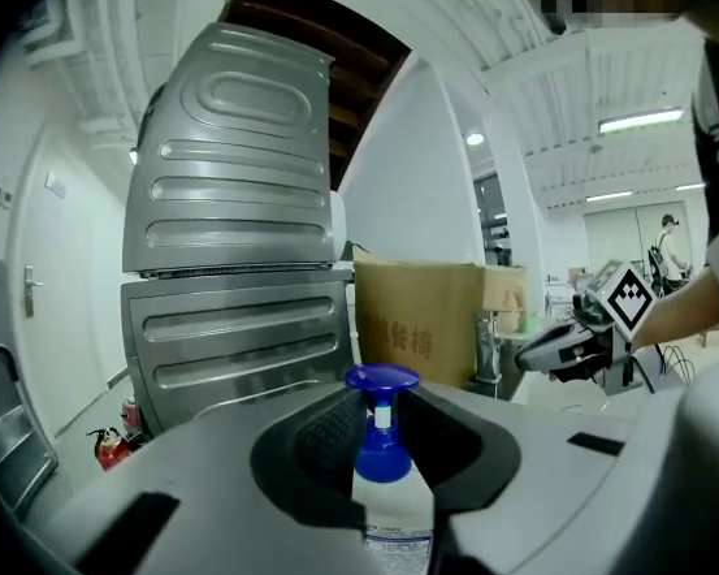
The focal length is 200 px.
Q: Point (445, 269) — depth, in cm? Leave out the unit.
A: 48.4
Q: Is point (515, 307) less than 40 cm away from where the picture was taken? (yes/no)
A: no
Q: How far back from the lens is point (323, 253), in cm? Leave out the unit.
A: 48.8
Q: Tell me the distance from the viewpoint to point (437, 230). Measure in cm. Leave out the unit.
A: 110.5
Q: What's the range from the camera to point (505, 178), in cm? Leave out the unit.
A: 132.3
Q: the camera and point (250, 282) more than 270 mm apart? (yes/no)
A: yes
